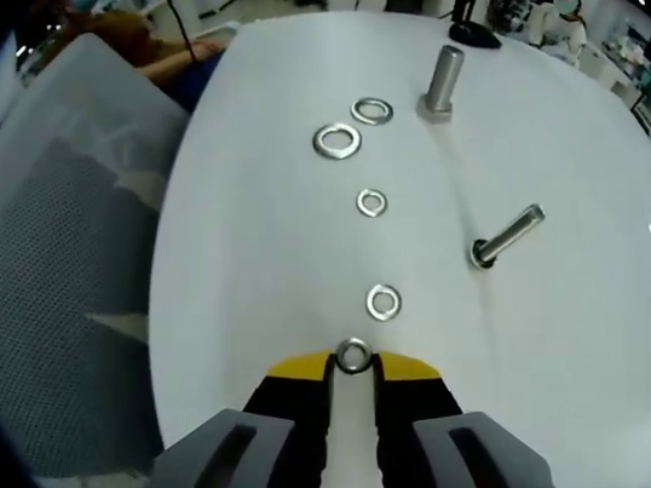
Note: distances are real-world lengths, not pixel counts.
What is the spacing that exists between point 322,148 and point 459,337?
15.3cm

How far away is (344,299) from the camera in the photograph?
136 mm

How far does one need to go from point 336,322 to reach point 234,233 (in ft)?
0.275

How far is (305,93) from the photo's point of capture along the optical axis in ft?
0.680

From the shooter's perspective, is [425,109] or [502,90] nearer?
[425,109]

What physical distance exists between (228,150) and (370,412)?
204 millimetres

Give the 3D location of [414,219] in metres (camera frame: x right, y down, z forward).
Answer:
(0.055, -0.015, 0.151)

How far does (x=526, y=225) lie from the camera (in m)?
0.088

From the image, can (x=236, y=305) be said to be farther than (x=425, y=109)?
No

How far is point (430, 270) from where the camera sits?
138mm

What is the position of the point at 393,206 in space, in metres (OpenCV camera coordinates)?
(0.043, -0.024, 0.155)

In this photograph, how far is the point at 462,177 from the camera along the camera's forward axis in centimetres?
16.2

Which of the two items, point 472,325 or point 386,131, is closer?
point 472,325

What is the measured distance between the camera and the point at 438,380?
75 mm

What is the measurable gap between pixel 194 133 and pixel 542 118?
38.2 cm

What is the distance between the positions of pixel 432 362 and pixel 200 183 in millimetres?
195

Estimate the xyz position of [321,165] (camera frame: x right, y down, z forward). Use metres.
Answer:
(-0.003, -0.054, 0.172)

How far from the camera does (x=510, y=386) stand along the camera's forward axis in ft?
0.346

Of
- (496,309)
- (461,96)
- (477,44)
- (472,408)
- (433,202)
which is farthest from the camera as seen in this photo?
(477,44)

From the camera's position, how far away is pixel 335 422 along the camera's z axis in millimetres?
110

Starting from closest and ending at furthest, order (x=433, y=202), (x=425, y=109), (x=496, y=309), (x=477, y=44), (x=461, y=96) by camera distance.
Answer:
(x=496, y=309) < (x=433, y=202) < (x=425, y=109) < (x=461, y=96) < (x=477, y=44)

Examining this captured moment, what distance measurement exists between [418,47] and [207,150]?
28.9 centimetres

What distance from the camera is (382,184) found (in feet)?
0.532
